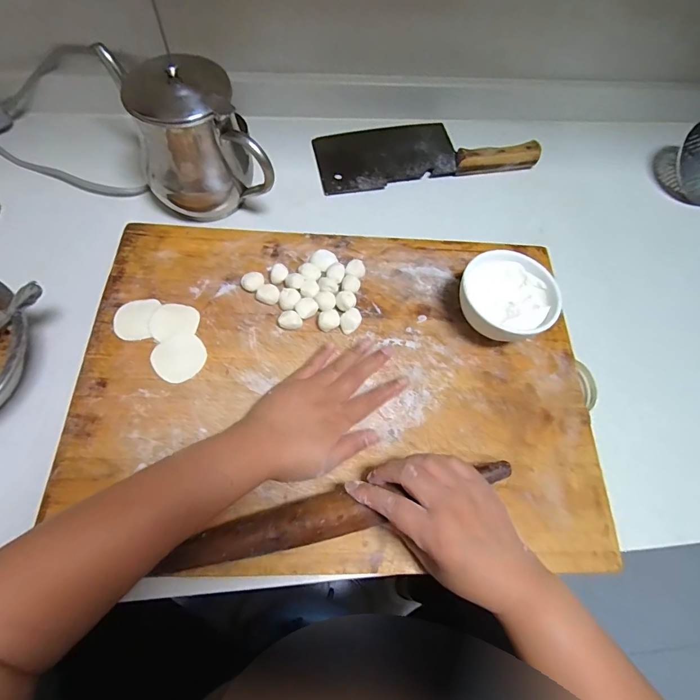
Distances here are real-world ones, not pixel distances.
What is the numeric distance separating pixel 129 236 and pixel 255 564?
36.7 cm

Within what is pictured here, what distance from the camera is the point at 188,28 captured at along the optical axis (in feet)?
1.723

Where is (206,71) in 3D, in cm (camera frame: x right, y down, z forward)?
(-14.3, -27.7, 41.4)

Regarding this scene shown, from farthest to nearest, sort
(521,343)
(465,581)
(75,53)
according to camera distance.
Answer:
(75,53)
(521,343)
(465,581)

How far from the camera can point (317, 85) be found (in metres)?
0.585

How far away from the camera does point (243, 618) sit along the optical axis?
2.117ft

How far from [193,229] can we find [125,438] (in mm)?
246

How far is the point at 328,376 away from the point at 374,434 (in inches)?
2.71

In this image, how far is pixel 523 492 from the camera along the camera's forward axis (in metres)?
0.388

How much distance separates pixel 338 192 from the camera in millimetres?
550

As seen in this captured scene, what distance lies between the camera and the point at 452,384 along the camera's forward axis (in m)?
0.425

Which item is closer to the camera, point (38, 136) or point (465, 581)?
point (465, 581)

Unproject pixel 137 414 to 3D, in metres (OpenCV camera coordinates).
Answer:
(-0.197, 0.060, 0.386)

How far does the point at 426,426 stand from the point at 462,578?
13.9 centimetres

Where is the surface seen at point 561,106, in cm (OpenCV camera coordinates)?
(31.7, -36.6, 62.6)

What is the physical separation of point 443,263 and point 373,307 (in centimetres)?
10.5

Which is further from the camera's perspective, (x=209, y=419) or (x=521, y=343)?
(x=521, y=343)

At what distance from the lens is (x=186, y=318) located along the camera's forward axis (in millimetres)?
429

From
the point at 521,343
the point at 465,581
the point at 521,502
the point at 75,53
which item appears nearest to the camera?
the point at 465,581

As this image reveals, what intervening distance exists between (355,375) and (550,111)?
540 millimetres

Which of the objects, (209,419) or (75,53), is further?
(75,53)

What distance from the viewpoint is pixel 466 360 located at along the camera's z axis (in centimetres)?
43.7

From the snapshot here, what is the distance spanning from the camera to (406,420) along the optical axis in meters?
0.407
